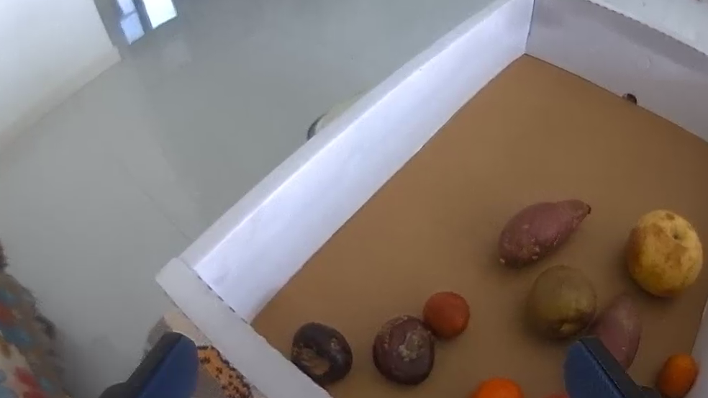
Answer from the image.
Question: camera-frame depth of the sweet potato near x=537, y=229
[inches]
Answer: Around 12.0 in

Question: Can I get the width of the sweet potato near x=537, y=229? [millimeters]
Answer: Around 37 mm

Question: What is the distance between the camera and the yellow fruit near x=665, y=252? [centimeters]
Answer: Around 26.6 cm

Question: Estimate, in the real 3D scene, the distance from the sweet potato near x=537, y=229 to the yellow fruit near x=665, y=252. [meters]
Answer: Around 0.098 m

